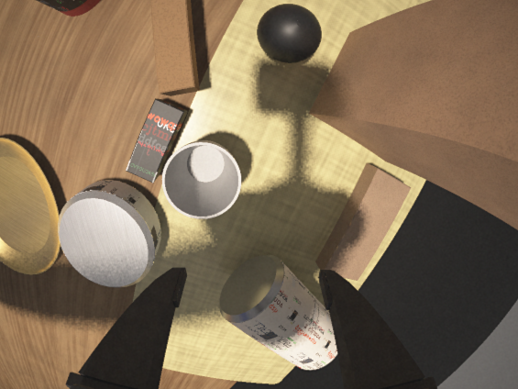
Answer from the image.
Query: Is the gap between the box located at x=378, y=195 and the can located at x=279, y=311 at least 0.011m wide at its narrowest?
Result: Yep
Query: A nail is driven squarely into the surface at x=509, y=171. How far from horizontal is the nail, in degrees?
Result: Around 0°
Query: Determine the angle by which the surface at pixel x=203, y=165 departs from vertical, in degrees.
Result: Around 90°
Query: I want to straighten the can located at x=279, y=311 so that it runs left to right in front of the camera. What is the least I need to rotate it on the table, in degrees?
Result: Around 53°
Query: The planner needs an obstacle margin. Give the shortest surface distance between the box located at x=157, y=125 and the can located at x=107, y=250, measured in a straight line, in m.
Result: Around 0.015m
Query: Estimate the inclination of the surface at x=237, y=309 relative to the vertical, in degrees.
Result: Around 1°
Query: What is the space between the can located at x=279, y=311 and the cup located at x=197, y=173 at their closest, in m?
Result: Around 0.065m
